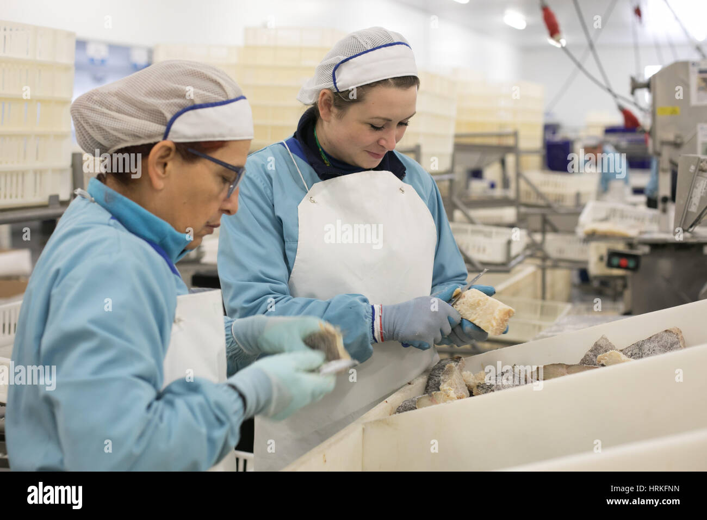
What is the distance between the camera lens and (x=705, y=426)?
1.32m

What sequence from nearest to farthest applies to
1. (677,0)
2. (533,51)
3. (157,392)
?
1. (157,392)
2. (677,0)
3. (533,51)

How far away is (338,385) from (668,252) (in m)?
2.69

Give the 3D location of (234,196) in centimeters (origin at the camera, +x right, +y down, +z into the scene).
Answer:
(-23, -12, 115)

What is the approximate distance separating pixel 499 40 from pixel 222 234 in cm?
1693

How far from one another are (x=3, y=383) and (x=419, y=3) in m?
11.4

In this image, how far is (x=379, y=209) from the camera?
1839mm

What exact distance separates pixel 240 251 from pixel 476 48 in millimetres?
14980

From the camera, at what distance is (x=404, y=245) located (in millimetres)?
1844

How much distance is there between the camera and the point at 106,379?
83 cm

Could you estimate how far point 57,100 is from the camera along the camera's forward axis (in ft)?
8.48

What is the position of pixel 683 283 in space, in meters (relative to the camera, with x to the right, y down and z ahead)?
(1.97, 0.14, 3.61)

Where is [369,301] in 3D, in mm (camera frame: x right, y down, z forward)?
(47, 122, 1795)

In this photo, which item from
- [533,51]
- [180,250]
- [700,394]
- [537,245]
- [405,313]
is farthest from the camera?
[533,51]

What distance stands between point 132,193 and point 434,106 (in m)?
3.39

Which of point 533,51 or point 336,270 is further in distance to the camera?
point 533,51

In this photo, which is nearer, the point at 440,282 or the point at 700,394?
the point at 700,394

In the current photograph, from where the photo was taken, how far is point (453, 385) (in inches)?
64.6

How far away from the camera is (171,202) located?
3.46 feet

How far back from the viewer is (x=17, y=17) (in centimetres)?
495

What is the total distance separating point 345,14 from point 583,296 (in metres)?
5.80

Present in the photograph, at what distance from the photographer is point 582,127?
17.9 metres

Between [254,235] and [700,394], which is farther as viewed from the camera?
[254,235]
